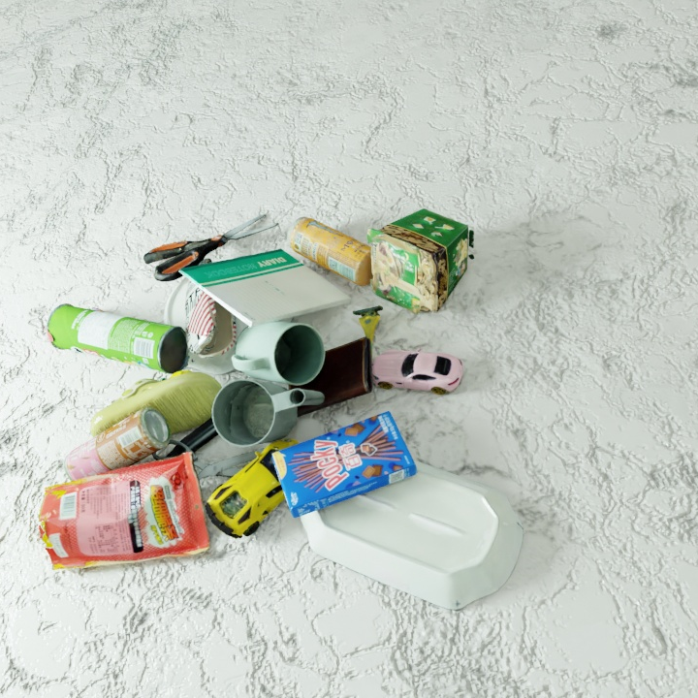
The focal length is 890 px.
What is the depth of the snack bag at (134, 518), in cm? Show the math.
Edges: (40, 539), (202, 502)
Physical size across the view ≈ 21.0 cm
Size in the image = √((202 - 40)² + (539 - 502)²) = 166 px
Distance = focal length × physical size / size in the image = 890 × 21.0 / 166 = 112.6 cm
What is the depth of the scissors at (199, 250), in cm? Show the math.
Edges: (154, 270), (266, 214)
Physical size across the view ≈ 19.9 cm
Size in the image = √((266 - 154)² + (270 - 214)²) = 125 px
Distance = focal length × physical size / size in the image = 890 × 19.9 / 125 = 141.7 cm
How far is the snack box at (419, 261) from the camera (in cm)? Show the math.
Edges: (367, 238), (473, 238)
Physical size across the view ≈ 14.8 cm
Size in the image = 473 - 367 = 106 px
Distance = focal length × physical size / size in the image = 890 × 14.8 / 106 = 124.3 cm
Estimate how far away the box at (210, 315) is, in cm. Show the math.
Edges: (203, 283), (203, 357)
Physical size across the view ≈ 10.5 cm
Size in the image = 357 - 283 = 74 px
Distance = focal length × physical size / size in the image = 890 × 10.5 / 74 = 126.3 cm
